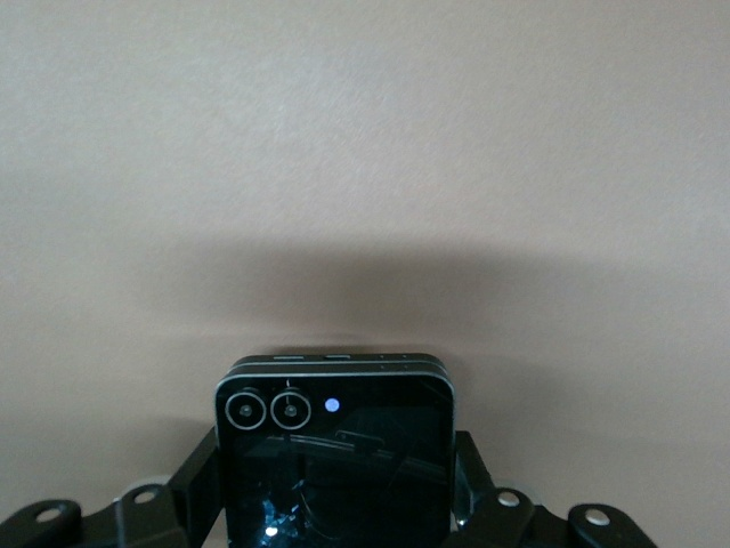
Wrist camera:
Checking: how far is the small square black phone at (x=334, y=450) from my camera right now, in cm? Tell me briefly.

13 centimeters.

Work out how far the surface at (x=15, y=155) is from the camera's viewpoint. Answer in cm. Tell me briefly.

16 centimeters, roughly.

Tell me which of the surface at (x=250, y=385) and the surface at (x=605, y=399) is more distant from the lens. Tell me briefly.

The farther one is the surface at (x=605, y=399).

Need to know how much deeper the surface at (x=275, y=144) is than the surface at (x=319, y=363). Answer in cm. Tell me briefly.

It's 2 centimeters deeper.

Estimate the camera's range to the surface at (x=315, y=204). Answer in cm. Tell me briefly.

Approximately 16 centimeters.

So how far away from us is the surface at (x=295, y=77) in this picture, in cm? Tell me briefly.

15 centimeters.

